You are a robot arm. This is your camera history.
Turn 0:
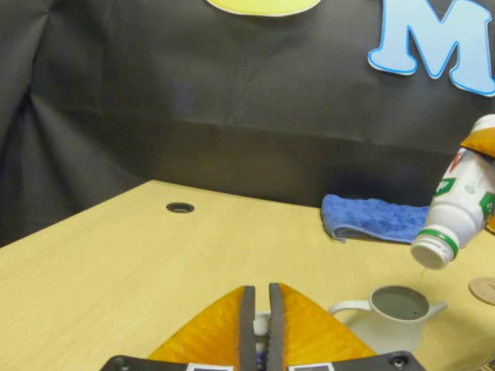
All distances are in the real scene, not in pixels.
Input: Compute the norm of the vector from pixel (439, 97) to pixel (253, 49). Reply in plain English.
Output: The estimated distance from pixel (253, 49) to pixel (439, 97) is 0.480 m.
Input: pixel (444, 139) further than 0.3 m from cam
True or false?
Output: True
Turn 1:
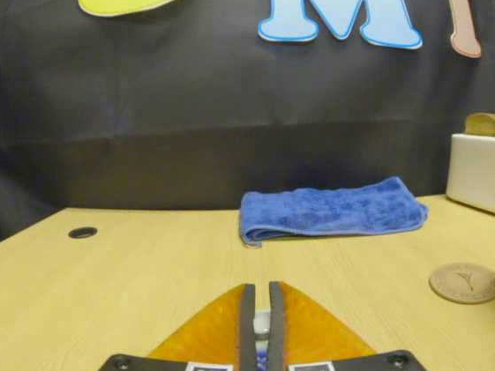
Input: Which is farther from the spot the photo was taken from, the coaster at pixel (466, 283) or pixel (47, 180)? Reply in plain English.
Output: Between the coaster at pixel (466, 283) and pixel (47, 180), the greater distance from the camera belongs to pixel (47, 180).
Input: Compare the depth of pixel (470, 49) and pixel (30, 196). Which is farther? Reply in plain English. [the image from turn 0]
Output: Out of pixel (470, 49) and pixel (30, 196), the one further from the camera is pixel (30, 196).
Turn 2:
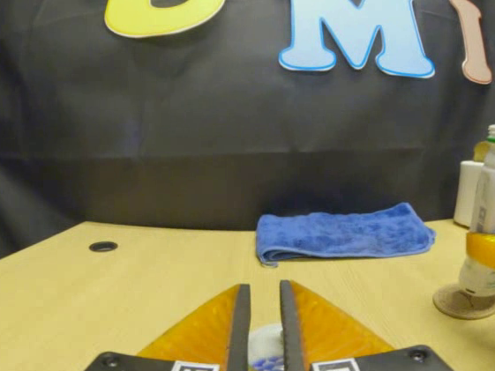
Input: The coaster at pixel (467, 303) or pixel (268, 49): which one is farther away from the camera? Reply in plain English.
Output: Between the coaster at pixel (467, 303) and pixel (268, 49), the object deeper in the scene is pixel (268, 49).
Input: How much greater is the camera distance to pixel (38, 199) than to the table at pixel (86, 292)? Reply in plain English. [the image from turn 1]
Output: The depth offset of pixel (38, 199) relative to the table at pixel (86, 292) is 0.331 m.
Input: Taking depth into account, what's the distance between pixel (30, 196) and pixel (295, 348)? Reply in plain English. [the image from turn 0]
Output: The Euclidean distance from pixel (30, 196) to pixel (295, 348) measures 0.951 m.
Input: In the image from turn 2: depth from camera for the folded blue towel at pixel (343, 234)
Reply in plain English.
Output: The camera sees the folded blue towel at pixel (343, 234) at a depth of 0.498 m.
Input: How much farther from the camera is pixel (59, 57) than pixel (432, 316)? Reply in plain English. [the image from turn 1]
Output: Subtracting the depth of pixel (432, 316) from that of pixel (59, 57) gives 0.288 m.
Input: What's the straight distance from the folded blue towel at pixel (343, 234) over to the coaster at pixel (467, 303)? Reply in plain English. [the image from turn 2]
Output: The 3D distance between the folded blue towel at pixel (343, 234) and the coaster at pixel (467, 303) comes to 0.284 m.
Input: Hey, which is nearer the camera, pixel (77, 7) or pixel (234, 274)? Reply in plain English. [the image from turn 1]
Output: From the camera's viewpoint, the closer of pixel (77, 7) and pixel (234, 274) is pixel (234, 274).
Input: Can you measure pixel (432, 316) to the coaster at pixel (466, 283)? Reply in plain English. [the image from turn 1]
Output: In the real scene, pixel (432, 316) and the coaster at pixel (466, 283) are separated by 0.079 m, point to point.
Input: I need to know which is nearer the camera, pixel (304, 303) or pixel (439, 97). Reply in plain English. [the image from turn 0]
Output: Of pixel (439, 97) and pixel (304, 303), the one nearer the lens is pixel (304, 303).
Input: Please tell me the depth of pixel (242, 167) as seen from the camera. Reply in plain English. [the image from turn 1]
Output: Pixel (242, 167) appears at a camera distance of 0.587 m.
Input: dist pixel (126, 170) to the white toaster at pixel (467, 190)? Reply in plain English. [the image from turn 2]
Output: The estimated distance from the white toaster at pixel (467, 190) to pixel (126, 170) is 0.803 m.
